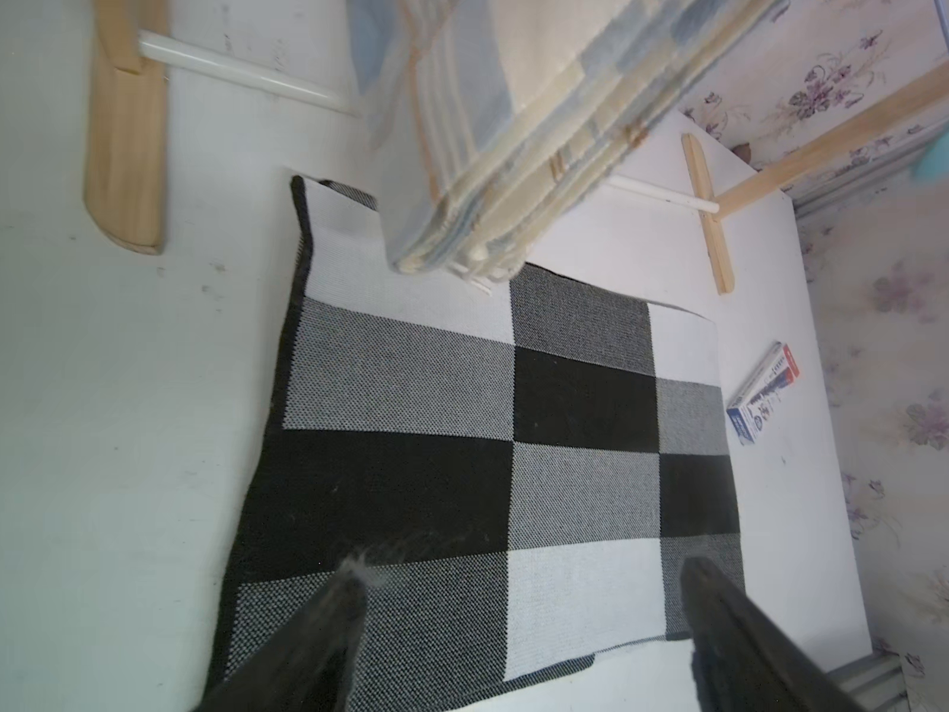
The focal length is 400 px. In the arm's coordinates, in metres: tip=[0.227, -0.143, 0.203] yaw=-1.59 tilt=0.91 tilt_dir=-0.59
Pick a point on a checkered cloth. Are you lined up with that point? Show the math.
Checkered cloth: at (398, 381)
Where the gripper would land, going straight down: (357, 509)
Offset right in the image ≈ 0.020 m
Offset up in the image ≈ 0.075 m
Image right, in the arm's axes = (cos(yaw), sin(yaw)) = (cos(-1.59), sin(-1.59)) = (-0.019, -1.000)
Image up, in the arm's axes = (-sin(yaw), cos(yaw)) = (1.000, -0.019)
Move = offset right · image right + offset up · image up = 0.020 · (-0.019, -1.000) + 0.075 · (1.000, -0.019) = (0.075, -0.021) m
Target = tip + move = (0.227, -0.143) + (0.075, -0.021) = (0.302, -0.164) m
Length of the move = √(0.075² + (-0.021)²) = 0.078 m
Lined up (within 0.02 m)? 0.078 ≥ 0.02, so no
